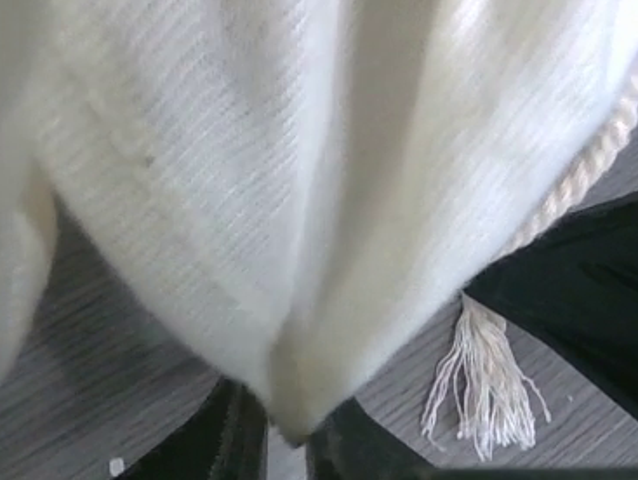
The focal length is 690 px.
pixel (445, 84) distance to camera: 9 centimeters
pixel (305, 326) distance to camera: 10 centimeters
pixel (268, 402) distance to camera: 10 centimeters
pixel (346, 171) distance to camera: 9 centimeters
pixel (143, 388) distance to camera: 15 centimeters
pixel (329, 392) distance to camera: 10 centimeters
